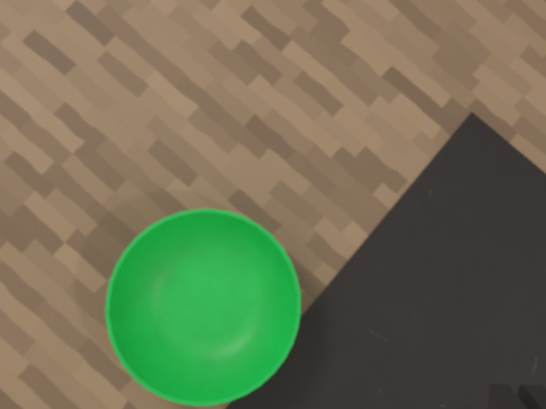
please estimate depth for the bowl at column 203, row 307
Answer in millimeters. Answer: Estimated at 450 mm.
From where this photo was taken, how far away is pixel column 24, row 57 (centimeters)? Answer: Maybe 47.5 cm.
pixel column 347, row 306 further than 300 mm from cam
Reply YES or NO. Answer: YES
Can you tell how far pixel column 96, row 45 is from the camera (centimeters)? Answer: That's 47.7 cm.
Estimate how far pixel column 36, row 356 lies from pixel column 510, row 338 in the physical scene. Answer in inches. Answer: Just about 15.5 in.
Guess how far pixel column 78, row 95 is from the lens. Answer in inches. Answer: Looks like 18.6 in.
